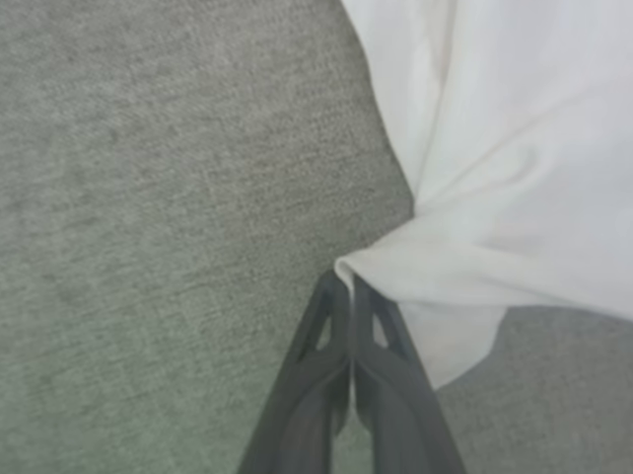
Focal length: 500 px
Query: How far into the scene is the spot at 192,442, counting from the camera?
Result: about 10.6 cm
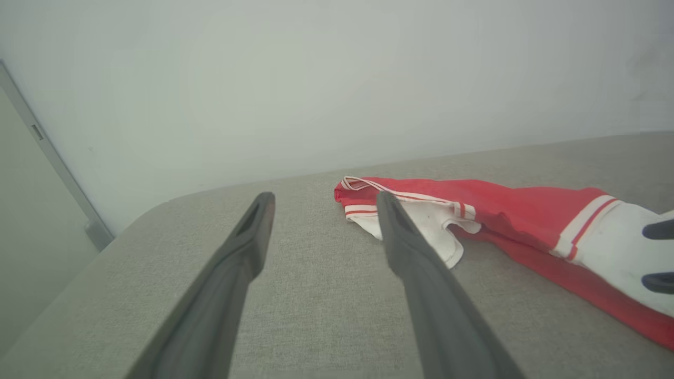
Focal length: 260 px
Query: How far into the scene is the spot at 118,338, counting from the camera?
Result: about 22.8 cm
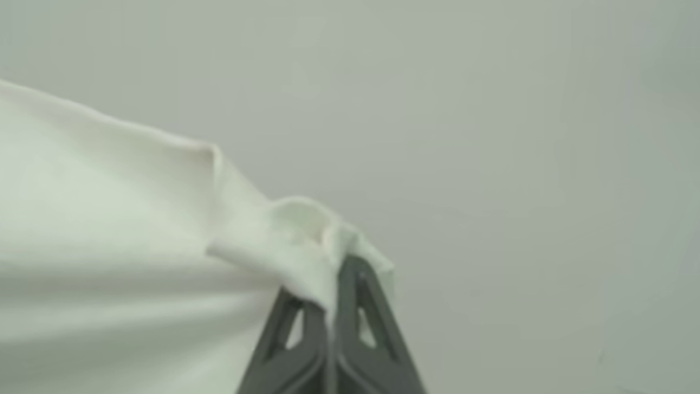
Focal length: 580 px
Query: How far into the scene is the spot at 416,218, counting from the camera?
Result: about 52.9 cm
